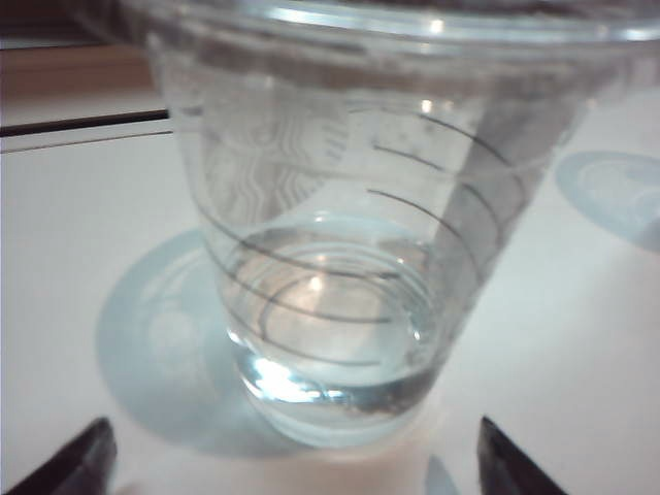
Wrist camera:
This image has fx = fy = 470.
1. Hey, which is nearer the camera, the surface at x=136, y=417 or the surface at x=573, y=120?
The surface at x=136, y=417
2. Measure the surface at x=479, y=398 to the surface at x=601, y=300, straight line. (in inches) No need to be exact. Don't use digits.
Three inches
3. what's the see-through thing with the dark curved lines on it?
it's a clear cup with some clear liquid in the bottom.
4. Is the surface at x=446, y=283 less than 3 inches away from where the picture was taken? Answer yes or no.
No
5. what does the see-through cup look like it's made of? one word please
plastic
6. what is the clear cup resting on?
a white surface
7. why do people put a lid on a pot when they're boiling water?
a lid keeps the heat in, so the water boils faster.
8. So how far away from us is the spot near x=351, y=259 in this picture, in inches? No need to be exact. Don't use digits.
Seven inches
